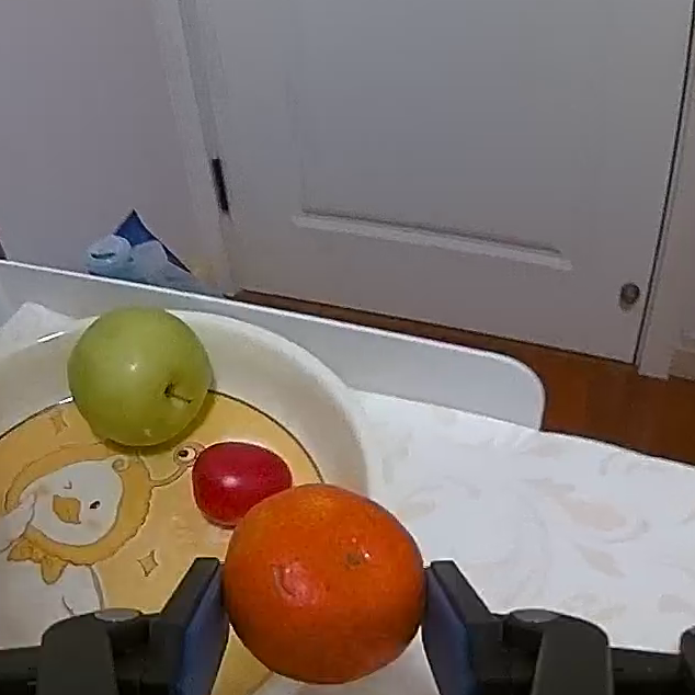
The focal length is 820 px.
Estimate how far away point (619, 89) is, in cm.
105.7
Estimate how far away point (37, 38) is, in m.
1.014
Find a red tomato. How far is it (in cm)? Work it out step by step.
Position in the image: (231, 476)
Endpoints: (196, 502), (271, 451)
Apparent size = sqrt((271 - 196)^2 + (502 - 451)^2) = 91 px
Physical size ≈ 3.3 cm
Distance = focal length * physical size / apparent size = 820 * 3.3 / 91 = 29.7 cm
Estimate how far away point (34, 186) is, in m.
1.094
